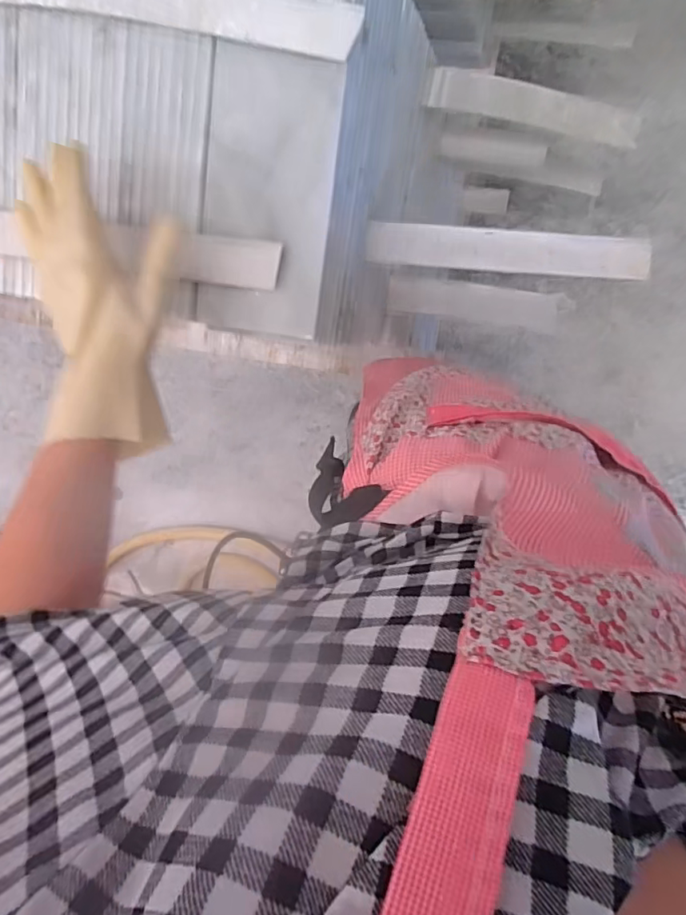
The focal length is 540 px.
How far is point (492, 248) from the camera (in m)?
0.49
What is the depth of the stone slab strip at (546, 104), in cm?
56.8
